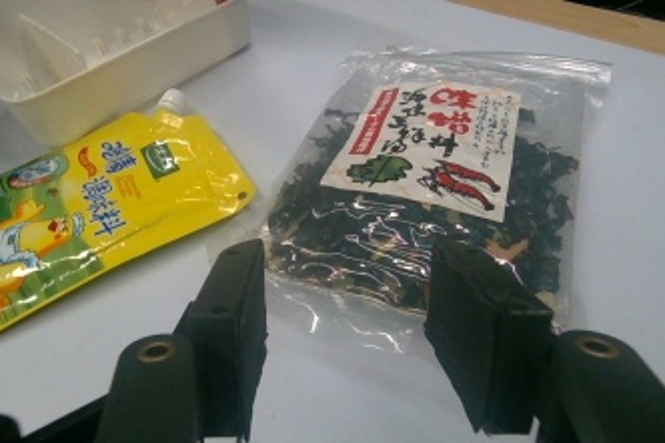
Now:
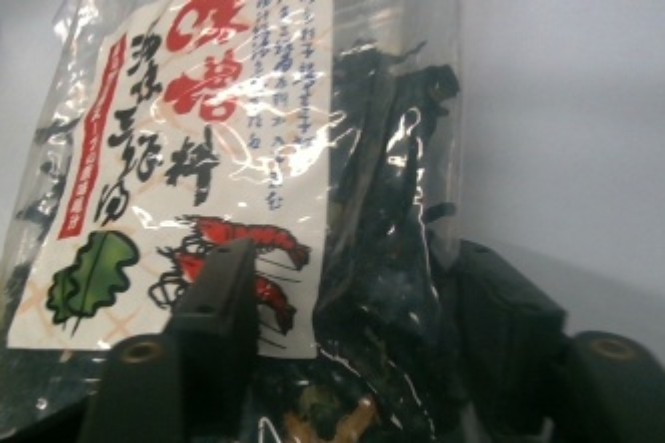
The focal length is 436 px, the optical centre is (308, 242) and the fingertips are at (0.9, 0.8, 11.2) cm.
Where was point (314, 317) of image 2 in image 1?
[503, 209]
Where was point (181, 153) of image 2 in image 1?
[436, 138]
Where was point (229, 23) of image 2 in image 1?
[466, 103]
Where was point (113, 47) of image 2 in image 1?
[385, 91]
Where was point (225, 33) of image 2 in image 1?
[464, 106]
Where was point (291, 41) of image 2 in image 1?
[497, 120]
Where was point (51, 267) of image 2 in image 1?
[347, 162]
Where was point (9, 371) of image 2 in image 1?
[319, 195]
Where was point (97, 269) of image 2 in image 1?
[386, 167]
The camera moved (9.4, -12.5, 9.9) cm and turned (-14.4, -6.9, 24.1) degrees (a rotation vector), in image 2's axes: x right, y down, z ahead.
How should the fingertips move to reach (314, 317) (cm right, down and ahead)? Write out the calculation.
Same point in image 1: (503, 209)
Lens distortion: small
Without the rotation = (503, 209) rotated by (14.4, 6.9, -24.1) degrees = (527, -11)
Shift in y = -11 - 317 = -328 px
Pixels from centre = -11 - 242 = -253 px
Depth = (focal length · move down - pixels from centre · move ahead) / shift = (436 · (-12.5) - (-253) · 9.9) / (-328) = (-5450 - (-2504.7)) / (-328) = -2945.3 / (-328) = 9.0 cm
Right of the camera = (x - centre x) · depth / focal length = (314 - 308) · 9.0 / 436 = 0.1 cm
Down from the camera = (y - centre y) · depth / focal length = (317 - 242) · 9.0 / 436 = 1.5 cm
From the fingertips = (right, down, depth) - fingertips = (0.1, 1.5, 9.0) - (0.9, 0.8, 11.2) = (-0.8, 0.7, -2.2) cm
Between the fingers? yes
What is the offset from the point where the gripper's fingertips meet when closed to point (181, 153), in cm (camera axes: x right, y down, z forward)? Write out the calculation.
Same point in image 1: (436, 138)
Lens distortion: small
Without the rotation = (436, 138) rotated by (14.4, 6.9, -24.1) degrees = (424, -57)
Shift in x = 424 - 181 = 243 px
Pixels from centre = 424 - 308 = 116 px
Depth = (focal length · move right - pixels from centre · move ahead) / shift = (436 · 9.4 - 116 · 9.9) / 243 = (4098.4 - 1148.4) / 243 = 2950 / 243 = 12.1 cm
Right of the camera = (x - centre x) · depth / focal length = (181 - 308) · 12.1 / 436 = -3.5 cm
Down from the camera = (y - centre y) · depth / focal length = (153 - 242) · 12.1 / 436 = -2.5 cm
From the fingertips = (right, down, depth) - fingertips = (-3.5, -2.5, 12.1) - (0.9, 0.8, 11.2) = (-4.4, -3.3, 0.9) cm
Between the fingers? no
